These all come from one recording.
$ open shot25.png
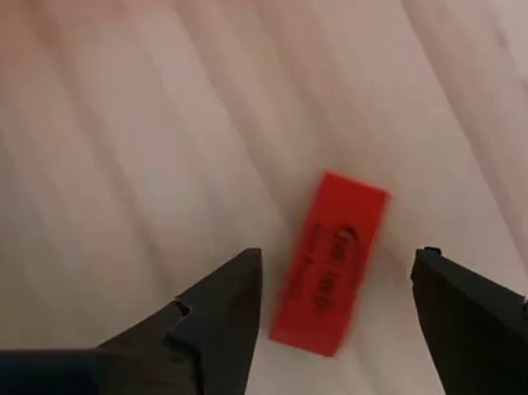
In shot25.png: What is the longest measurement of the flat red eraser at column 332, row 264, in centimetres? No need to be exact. approximately 5 centimetres
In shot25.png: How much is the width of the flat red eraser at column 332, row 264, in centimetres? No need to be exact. approximately 2 centimetres
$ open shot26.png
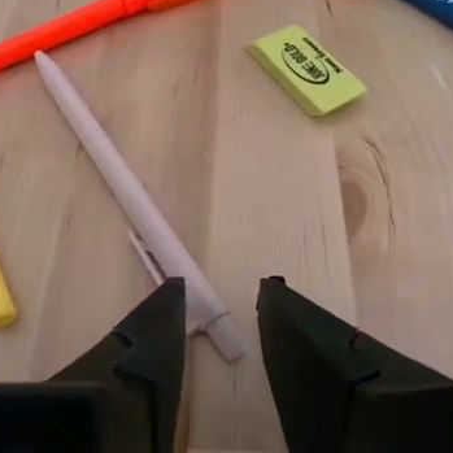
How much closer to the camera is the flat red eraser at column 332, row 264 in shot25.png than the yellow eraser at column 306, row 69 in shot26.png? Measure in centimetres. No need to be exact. 5 centimetres
